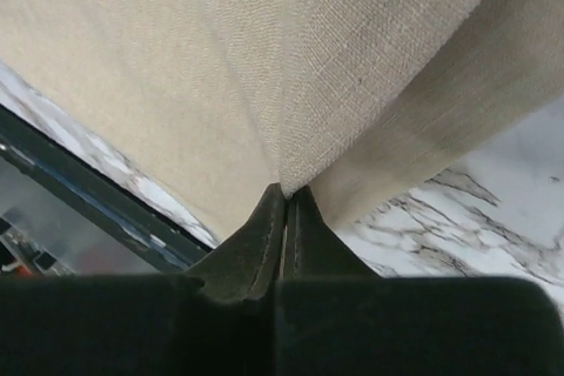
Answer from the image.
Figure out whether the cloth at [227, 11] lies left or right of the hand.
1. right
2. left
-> 2
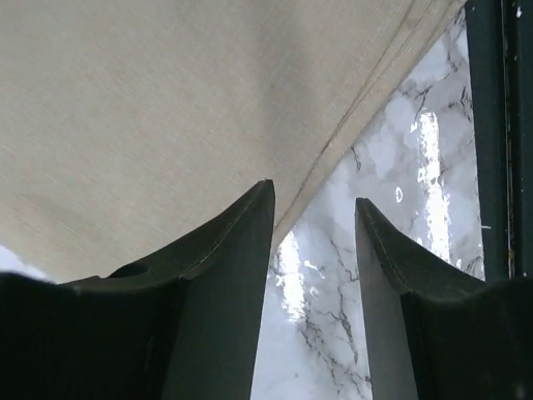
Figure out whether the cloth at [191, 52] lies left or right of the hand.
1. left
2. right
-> 1
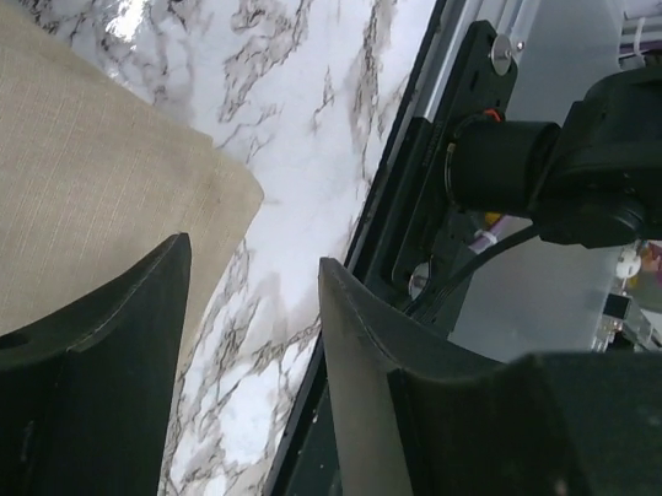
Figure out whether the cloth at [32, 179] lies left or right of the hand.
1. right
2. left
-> 2
